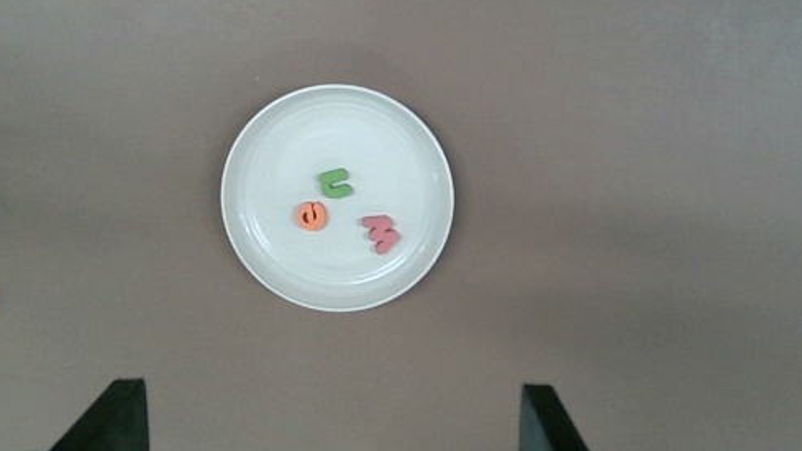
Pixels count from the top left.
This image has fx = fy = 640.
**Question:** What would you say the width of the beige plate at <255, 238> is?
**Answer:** Around 0.200 m

